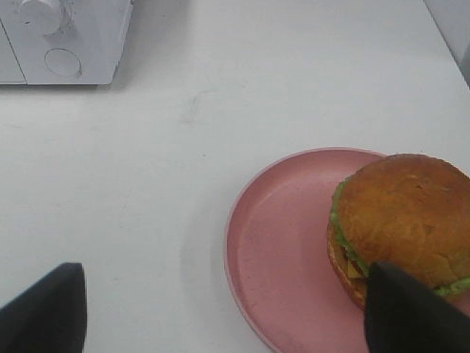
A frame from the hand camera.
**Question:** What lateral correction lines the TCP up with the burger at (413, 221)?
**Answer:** Something like 11.9 centimeters to the right.

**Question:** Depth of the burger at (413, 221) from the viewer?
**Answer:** About 29.7 centimeters from the camera.

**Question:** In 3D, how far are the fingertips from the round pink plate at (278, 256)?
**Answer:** Approximately 27.1 centimeters.

